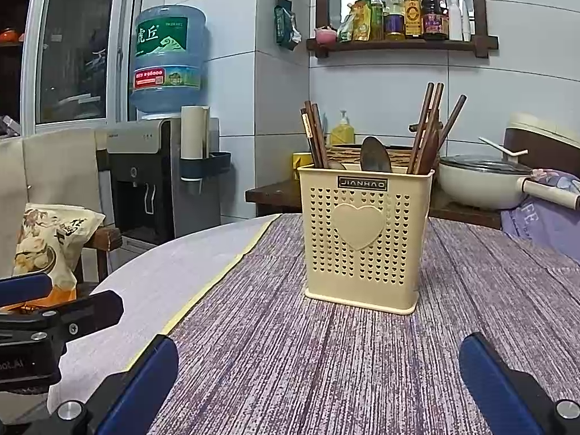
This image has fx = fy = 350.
Q1. Is the cream perforated utensil holder @ (362, 219) skinnier than 10 cm? Write 1 for yes and 0 for no.
A1. 0

Q2. Measured from the camera's view, what's the offset of the spoon @ (375, 160) from the cream perforated utensil holder @ (362, 219) in left/right, up/down and forward/back? Roughly is fine.
A2. 2 cm to the right, 7 cm up, 3 cm forward

